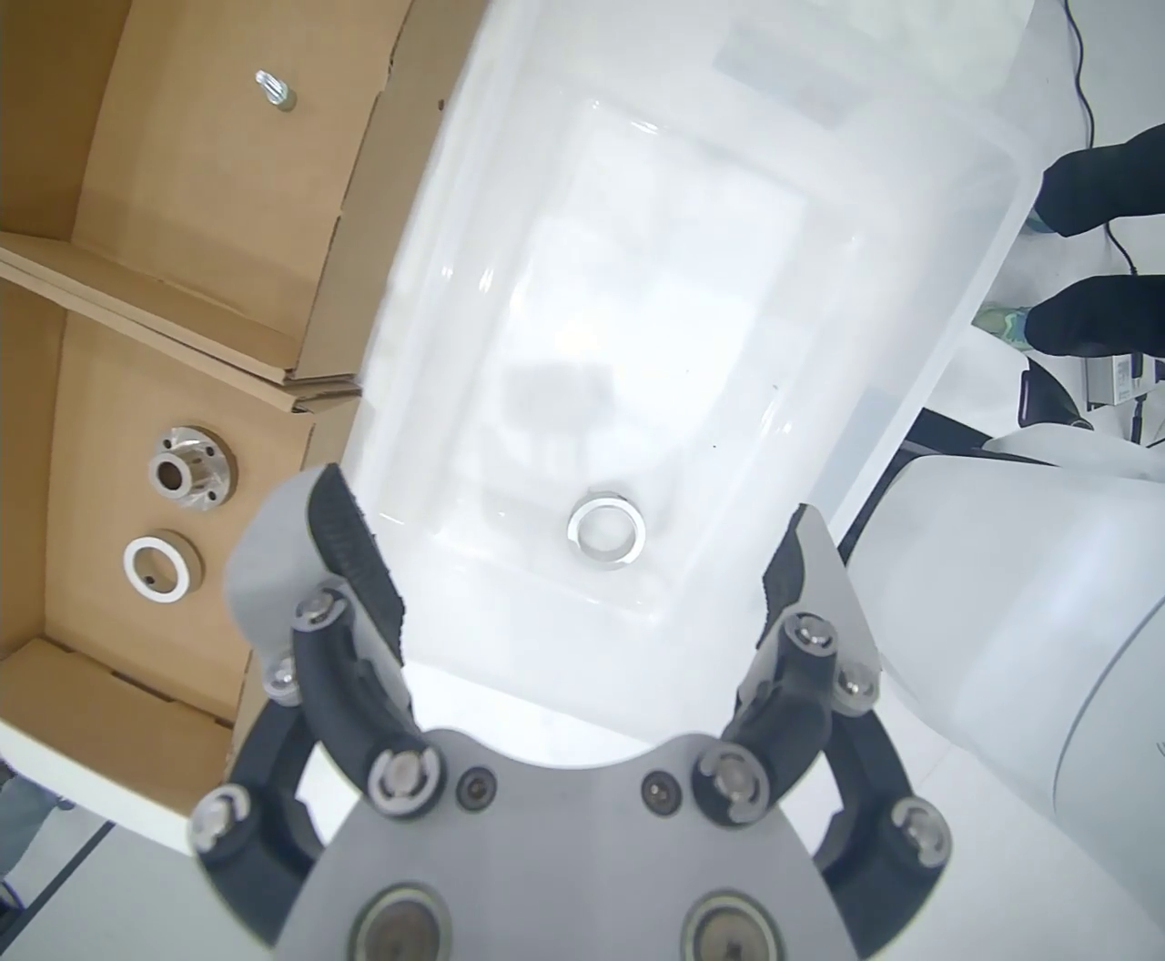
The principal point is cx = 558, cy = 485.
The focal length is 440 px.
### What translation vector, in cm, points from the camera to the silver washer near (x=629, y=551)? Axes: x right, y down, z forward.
(3.9, 4.1, 27.3)

